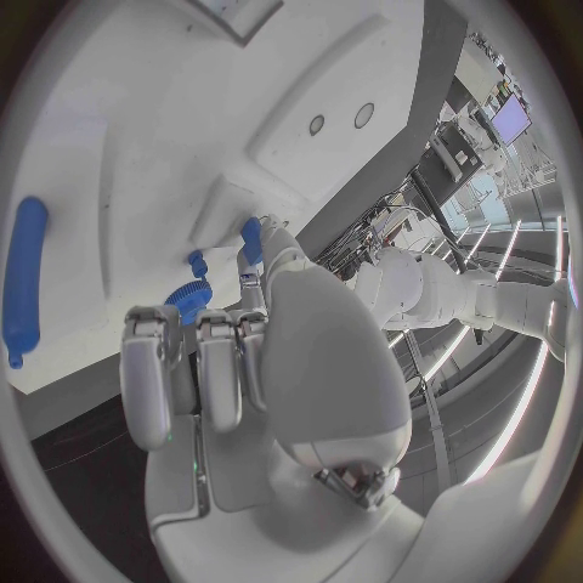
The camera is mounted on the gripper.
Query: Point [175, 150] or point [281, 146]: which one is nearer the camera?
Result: point [175, 150]
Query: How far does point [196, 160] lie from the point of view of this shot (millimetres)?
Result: 68
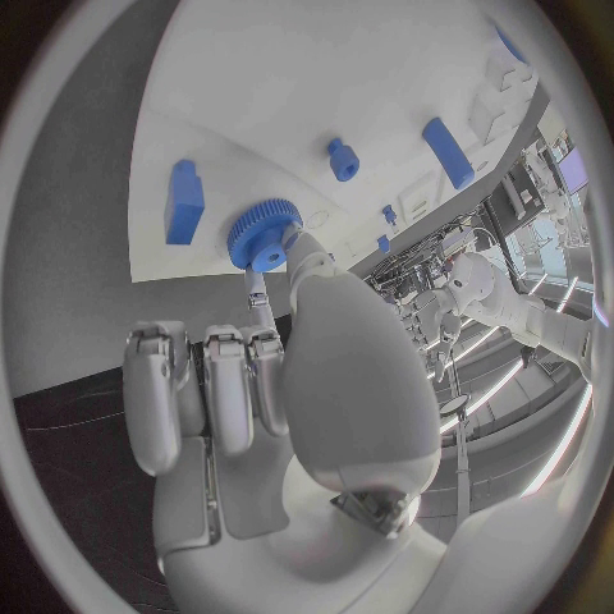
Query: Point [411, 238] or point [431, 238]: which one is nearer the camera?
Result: point [411, 238]
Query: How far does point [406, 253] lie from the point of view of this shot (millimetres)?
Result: 560
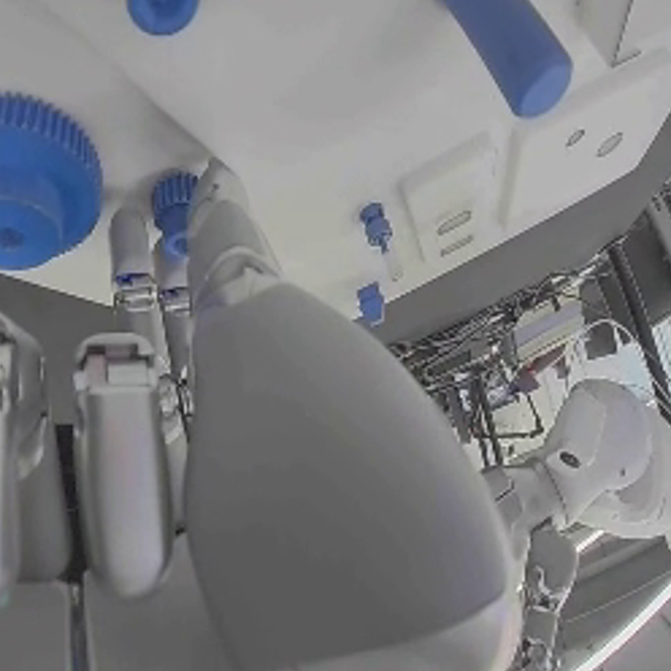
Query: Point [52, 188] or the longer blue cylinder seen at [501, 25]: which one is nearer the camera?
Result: longer blue cylinder seen at [501, 25]
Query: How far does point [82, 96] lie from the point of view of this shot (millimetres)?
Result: 77
